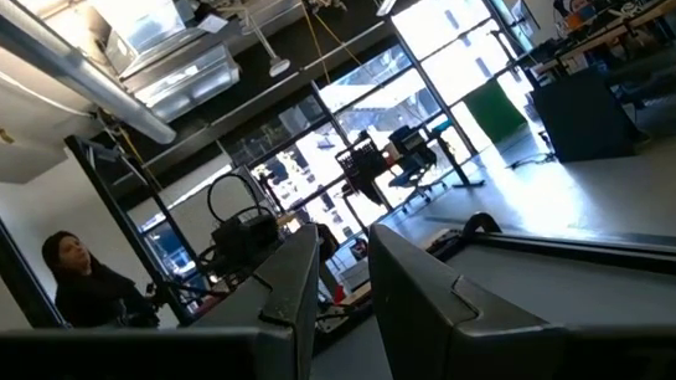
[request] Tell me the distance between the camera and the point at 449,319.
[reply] It's 0.06 m away.
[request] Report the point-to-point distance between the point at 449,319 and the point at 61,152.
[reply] About 4.33 m apart.
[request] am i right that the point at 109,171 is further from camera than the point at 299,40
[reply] no
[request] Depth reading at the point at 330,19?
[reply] That's 4.16 m.
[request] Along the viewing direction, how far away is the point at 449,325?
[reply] About 0.06 m.
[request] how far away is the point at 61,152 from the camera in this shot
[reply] About 3.54 m.
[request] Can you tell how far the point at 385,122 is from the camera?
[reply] The point at 385,122 sits about 4.15 m away.
